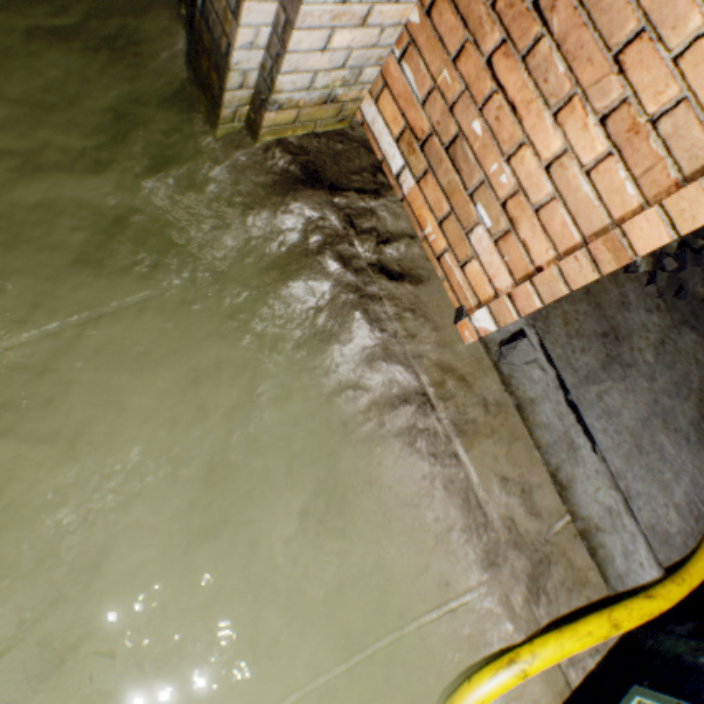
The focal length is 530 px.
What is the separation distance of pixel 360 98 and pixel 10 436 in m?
1.44

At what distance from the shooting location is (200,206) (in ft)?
5.82

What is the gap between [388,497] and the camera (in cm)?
166

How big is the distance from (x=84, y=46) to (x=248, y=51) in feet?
2.52

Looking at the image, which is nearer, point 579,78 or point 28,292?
point 579,78

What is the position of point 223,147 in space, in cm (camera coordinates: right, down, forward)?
(-42, -69, 177)

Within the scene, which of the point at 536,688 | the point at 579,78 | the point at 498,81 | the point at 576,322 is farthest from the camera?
the point at 576,322

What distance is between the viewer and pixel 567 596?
1688 millimetres

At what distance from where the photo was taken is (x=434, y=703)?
1.63m

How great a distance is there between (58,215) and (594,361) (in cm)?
195

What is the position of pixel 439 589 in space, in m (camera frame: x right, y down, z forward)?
(0.27, 0.70, 1.64)

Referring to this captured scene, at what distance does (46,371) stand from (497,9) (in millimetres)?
1596

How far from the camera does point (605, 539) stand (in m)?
1.78

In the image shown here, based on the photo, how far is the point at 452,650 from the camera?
163cm

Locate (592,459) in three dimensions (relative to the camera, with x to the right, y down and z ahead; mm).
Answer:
(871, 380, 1851)

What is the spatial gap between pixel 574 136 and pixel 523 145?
0.16m

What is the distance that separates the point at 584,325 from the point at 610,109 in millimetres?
1139

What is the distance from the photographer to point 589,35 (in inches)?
40.5

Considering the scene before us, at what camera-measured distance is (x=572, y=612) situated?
1679 mm

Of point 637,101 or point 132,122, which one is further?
point 132,122

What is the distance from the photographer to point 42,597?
5.13 feet

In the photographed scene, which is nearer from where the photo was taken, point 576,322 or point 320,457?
point 320,457

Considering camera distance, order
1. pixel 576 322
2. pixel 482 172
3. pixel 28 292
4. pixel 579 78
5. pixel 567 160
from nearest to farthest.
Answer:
pixel 579 78 → pixel 567 160 → pixel 482 172 → pixel 28 292 → pixel 576 322
